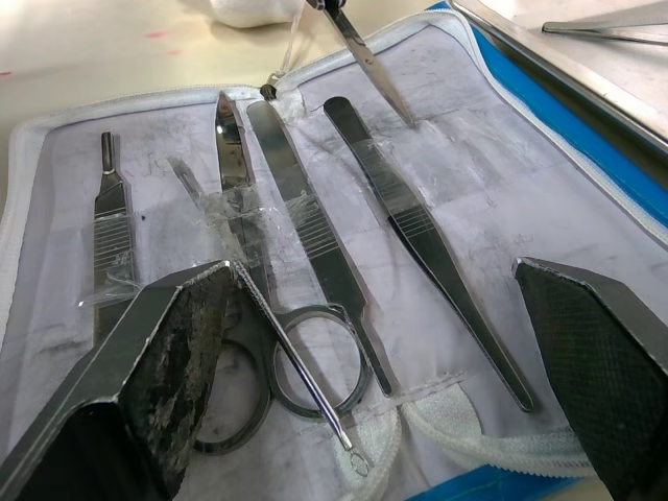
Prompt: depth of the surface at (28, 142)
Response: Roughly 5.9 in.

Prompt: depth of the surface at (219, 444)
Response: Roughly 3.4 in.

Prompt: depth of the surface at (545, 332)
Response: Roughly 3.5 in.

